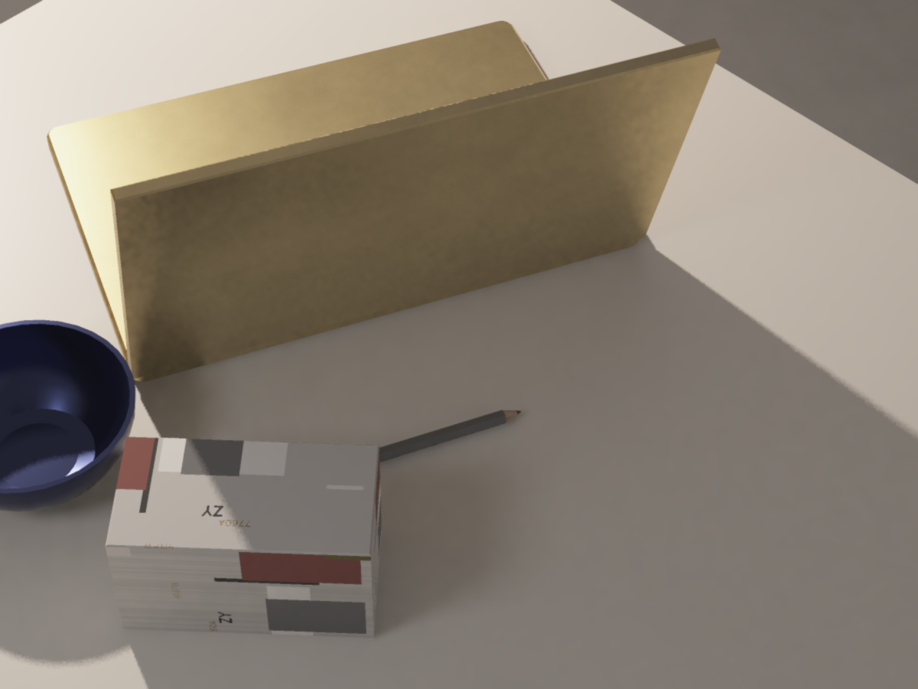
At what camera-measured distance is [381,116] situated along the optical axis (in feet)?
3.92

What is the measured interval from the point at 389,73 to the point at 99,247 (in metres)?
0.23

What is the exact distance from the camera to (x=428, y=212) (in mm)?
1003

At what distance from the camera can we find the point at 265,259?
98.4cm

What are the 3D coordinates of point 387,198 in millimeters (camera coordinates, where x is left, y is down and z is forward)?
(37, -76, 973)

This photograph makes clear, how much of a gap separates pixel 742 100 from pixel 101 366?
18.28 inches

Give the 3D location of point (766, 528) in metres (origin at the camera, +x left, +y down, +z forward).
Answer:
(-0.165, 0.099, 1.004)

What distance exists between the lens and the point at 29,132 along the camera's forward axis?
1197mm

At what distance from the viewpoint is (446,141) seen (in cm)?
94.1

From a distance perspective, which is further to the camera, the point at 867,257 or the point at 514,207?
the point at 867,257

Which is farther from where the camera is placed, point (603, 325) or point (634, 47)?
point (634, 47)

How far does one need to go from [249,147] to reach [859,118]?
136.0cm

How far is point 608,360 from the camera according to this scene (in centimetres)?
108.0

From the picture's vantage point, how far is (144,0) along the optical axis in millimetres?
1285

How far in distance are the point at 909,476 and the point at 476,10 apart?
1.511 ft

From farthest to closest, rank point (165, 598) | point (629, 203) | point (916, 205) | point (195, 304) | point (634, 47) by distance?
1. point (634, 47)
2. point (916, 205)
3. point (629, 203)
4. point (195, 304)
5. point (165, 598)

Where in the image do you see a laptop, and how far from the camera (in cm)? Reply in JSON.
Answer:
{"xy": [365, 187], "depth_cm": 95.4}

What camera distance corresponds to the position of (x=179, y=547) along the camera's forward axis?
0.90m
